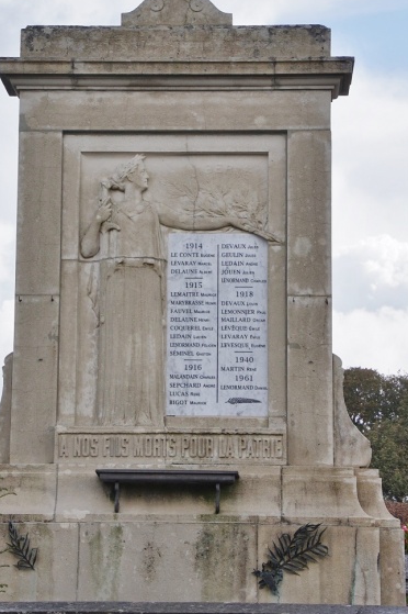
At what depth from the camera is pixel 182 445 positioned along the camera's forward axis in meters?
13.6

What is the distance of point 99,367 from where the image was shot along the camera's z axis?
13.9m

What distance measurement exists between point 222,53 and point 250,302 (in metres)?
2.30

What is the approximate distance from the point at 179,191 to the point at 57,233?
1.16m

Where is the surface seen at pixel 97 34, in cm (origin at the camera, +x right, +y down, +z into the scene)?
(-98, -250, 1435)

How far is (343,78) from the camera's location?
14.3 metres

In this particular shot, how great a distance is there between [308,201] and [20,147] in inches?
105

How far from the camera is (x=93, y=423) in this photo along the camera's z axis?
13.8m

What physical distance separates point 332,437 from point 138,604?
5731 mm

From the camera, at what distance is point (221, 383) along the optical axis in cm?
1385

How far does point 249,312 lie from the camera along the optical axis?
14.0m

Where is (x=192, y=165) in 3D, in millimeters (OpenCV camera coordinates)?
(-104, -1278, 14183)

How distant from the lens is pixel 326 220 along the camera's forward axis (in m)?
14.1

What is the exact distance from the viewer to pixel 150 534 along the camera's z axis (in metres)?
13.3

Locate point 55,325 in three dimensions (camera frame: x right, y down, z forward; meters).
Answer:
(-1.32, 0.17, 13.94)

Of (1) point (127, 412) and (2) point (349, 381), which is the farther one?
(2) point (349, 381)

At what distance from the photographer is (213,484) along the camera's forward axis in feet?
43.8

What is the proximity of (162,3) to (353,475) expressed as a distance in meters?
4.71

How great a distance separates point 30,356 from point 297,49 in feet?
12.1

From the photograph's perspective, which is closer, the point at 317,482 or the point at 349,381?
the point at 317,482

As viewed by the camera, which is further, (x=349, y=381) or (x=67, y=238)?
(x=349, y=381)
